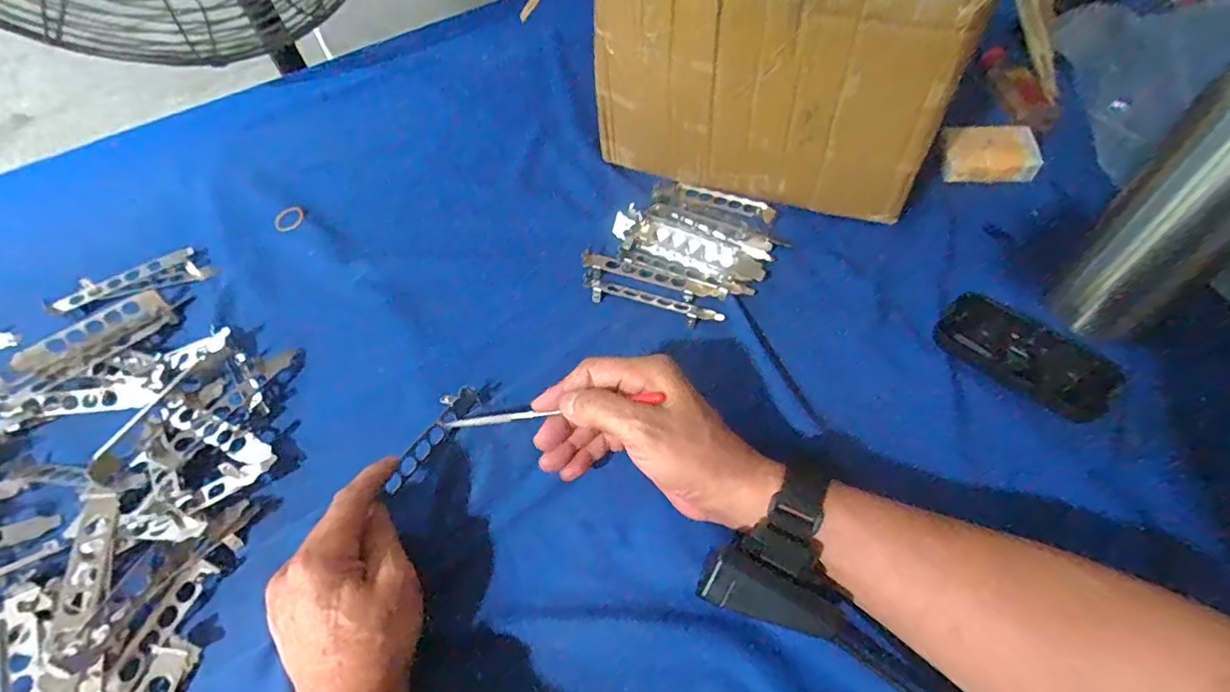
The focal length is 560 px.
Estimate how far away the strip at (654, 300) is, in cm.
47.0
